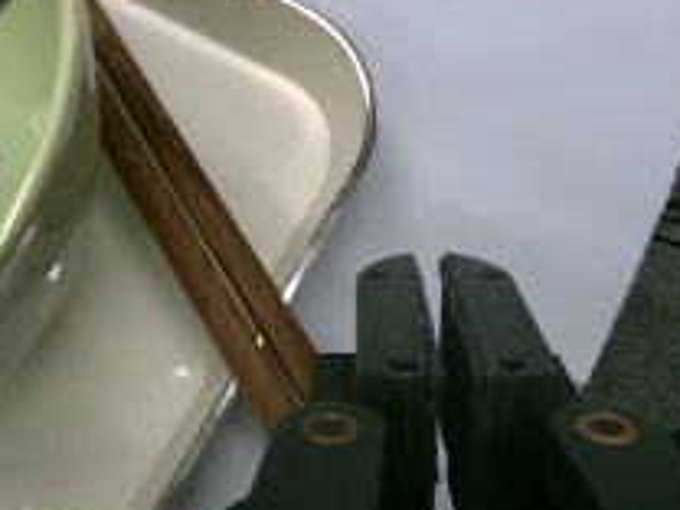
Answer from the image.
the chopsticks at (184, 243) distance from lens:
14 cm
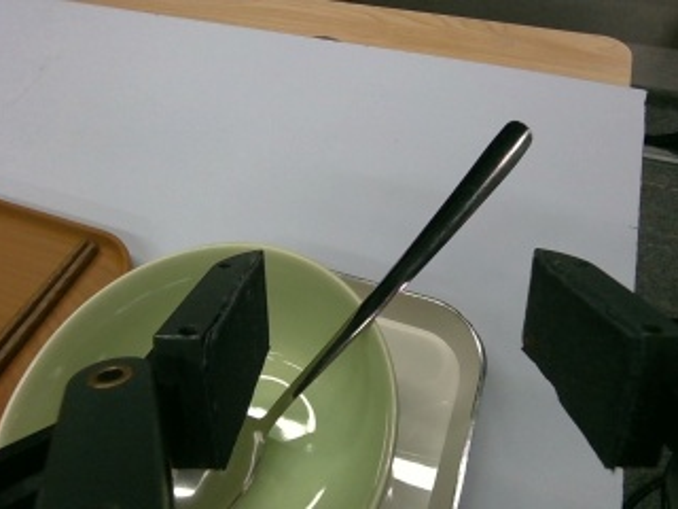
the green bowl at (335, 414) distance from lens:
18 cm
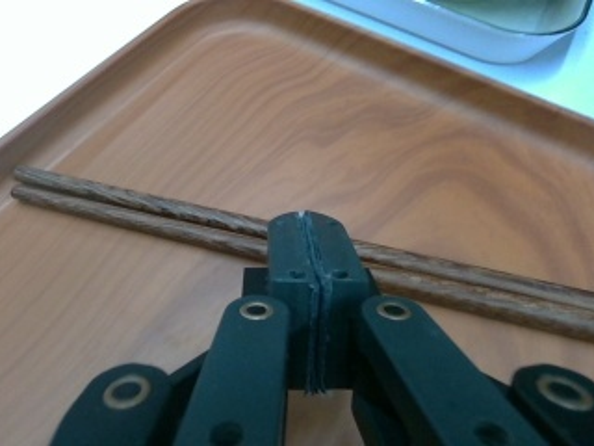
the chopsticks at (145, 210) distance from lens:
12 cm
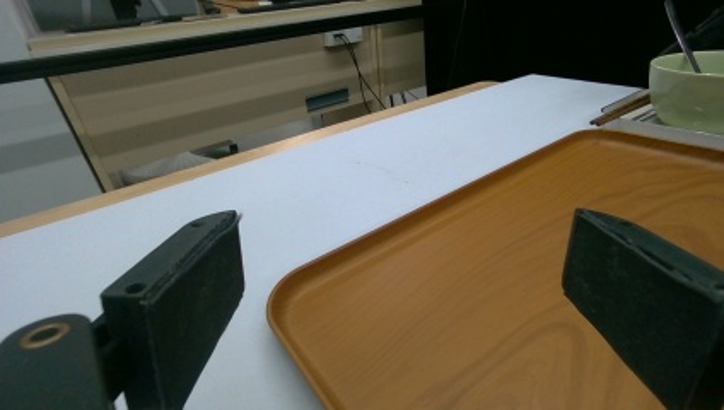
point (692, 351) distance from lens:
6 cm
